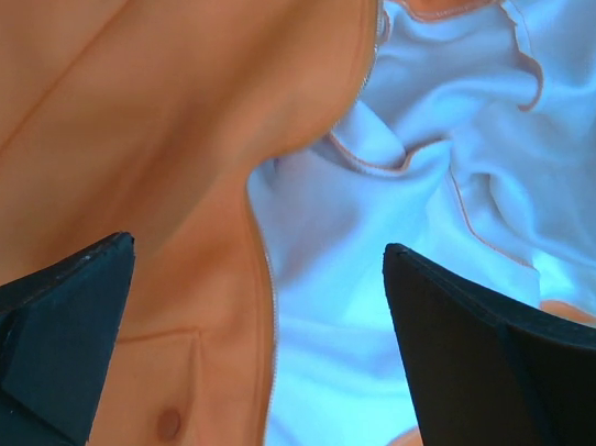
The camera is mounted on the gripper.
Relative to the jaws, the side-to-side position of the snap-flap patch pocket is 0.06 m to the left.
